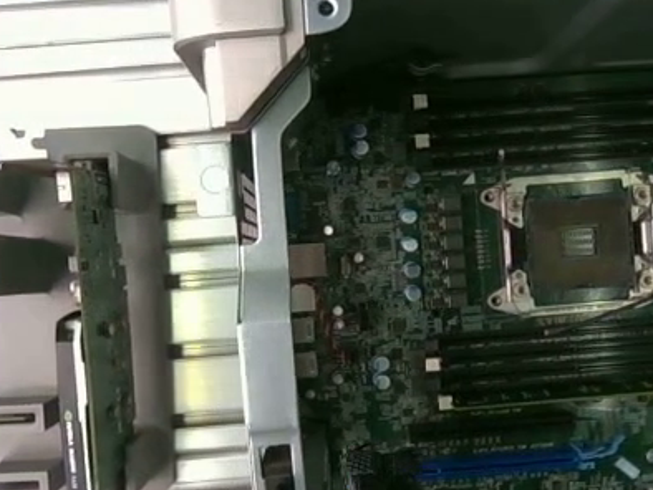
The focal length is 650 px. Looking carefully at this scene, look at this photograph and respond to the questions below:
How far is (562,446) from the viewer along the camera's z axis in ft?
1.131

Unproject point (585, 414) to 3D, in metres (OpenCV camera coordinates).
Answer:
(0.141, 0.093, 0.346)

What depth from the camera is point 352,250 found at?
0.350m

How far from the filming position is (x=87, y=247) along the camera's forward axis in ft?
0.967

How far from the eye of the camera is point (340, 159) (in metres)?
0.352

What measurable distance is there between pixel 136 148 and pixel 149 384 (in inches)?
5.20

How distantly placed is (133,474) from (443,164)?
226mm

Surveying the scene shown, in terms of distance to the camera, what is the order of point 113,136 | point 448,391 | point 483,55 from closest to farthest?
point 483,55 → point 448,391 → point 113,136

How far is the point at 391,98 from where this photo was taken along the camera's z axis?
35.0 centimetres

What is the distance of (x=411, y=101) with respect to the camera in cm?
33.8

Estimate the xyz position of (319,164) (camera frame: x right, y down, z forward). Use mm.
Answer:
(-4, -42, 352)

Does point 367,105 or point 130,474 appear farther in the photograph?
point 367,105

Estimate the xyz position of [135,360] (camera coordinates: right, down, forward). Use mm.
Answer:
(-106, 64, 363)

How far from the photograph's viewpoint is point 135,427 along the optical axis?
35.1 centimetres

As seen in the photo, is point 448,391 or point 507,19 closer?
point 507,19

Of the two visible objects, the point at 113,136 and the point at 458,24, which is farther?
the point at 113,136

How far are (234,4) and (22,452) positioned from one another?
0.940 feet

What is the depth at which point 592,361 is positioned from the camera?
0.345m

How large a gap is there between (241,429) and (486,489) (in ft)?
0.459

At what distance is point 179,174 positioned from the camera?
1.224 ft

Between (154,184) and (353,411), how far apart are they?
6.57 inches

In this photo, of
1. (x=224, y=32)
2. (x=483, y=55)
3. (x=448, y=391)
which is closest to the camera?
(x=224, y=32)

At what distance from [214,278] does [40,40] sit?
167 millimetres
